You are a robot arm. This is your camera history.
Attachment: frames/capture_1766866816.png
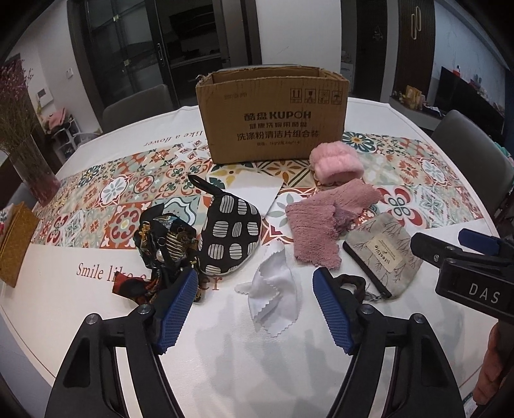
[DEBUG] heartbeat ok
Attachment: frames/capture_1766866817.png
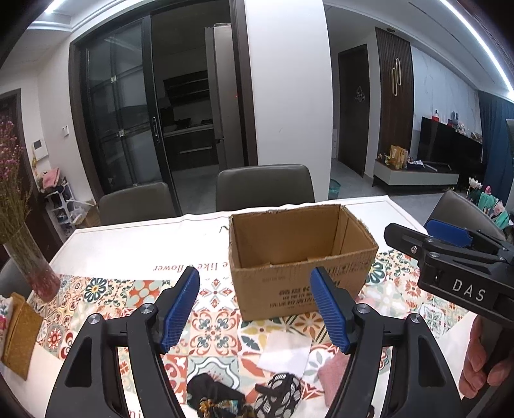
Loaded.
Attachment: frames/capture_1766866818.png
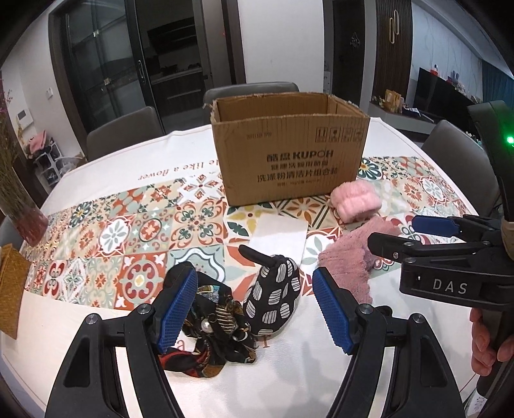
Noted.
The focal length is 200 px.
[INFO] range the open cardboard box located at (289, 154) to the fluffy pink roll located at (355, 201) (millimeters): 119
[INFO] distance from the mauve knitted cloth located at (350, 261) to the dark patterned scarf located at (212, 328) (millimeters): 181
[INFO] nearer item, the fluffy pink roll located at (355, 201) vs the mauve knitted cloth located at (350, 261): mauve knitted cloth
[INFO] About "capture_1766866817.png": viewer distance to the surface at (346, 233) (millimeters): 374
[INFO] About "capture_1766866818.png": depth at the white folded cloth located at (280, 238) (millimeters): 281
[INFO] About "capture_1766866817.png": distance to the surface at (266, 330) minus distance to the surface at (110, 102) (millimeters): -780
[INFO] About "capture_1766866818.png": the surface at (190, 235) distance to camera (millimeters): 305
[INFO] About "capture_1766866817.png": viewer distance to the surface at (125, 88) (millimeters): 1064
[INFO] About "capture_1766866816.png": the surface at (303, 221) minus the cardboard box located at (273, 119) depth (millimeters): -43
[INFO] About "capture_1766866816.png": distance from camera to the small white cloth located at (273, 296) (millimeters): 177
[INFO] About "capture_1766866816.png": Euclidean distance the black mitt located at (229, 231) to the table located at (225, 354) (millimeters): 128
